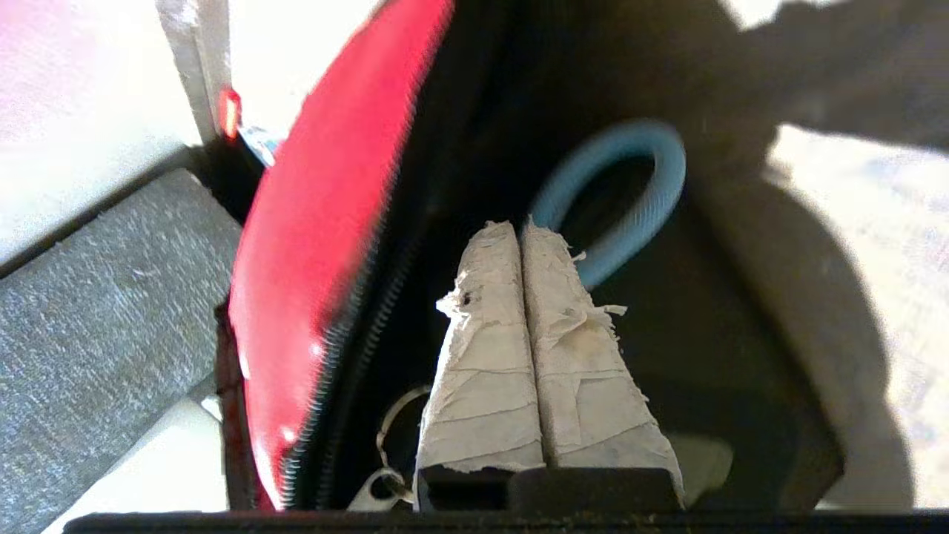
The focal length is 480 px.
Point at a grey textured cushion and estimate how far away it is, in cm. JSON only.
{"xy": [107, 317], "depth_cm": 62.1}
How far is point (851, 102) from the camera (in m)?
0.12
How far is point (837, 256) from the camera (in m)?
0.15
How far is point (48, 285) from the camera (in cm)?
59.5
